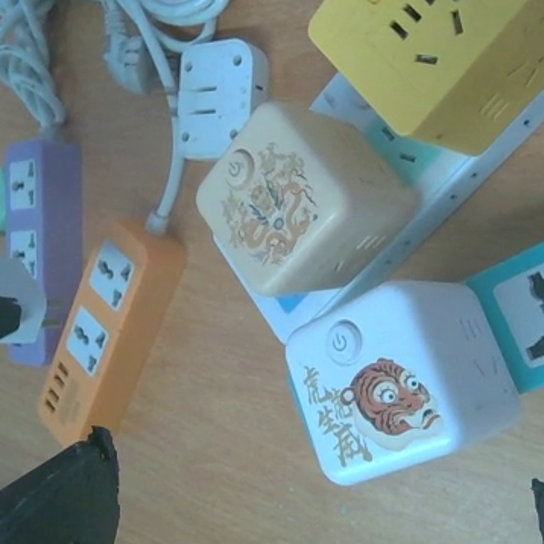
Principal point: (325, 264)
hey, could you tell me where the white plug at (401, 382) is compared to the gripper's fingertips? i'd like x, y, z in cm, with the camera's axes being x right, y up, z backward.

2.3, -0.2, -9.0

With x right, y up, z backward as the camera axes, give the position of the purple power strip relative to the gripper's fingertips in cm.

-19.4, 9.9, -31.4

